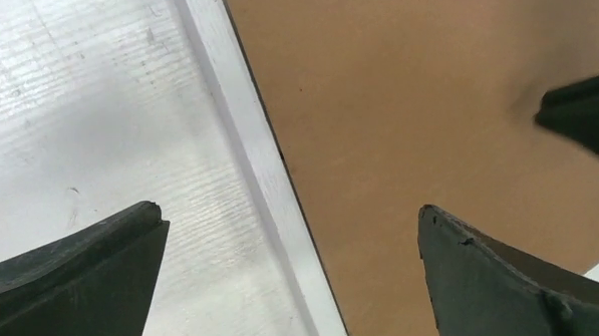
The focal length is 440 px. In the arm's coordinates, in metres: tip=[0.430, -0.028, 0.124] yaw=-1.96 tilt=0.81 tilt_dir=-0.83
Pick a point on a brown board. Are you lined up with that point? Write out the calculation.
Brown board: pixel (413, 37)
Spot straight below the gripper: (215, 161)
Offset right in the picture: about 0.119 m
Offset up in the picture: about 0.074 m
Picture right, in the arm's axes = (cos(yaw), sin(yaw)) = (cos(-1.96), sin(-1.96)) = (-0.379, -0.925)
Picture up, in the arm's axes = (-sin(yaw), cos(yaw)) = (0.925, -0.379)
Move = offset right * picture right + offset up * picture up = 0.119 * (-0.379, -0.925) + 0.074 * (0.925, -0.379) = (0.023, -0.138) m
Goal = tip + move = (0.430, -0.028) + (0.023, -0.138) = (0.453, -0.166) m
Length of the move = sqrt(0.023^2 + (-0.138)^2) = 0.140 m
Lined up (within 0.02 m)? 0.140 >= 0.02, so no
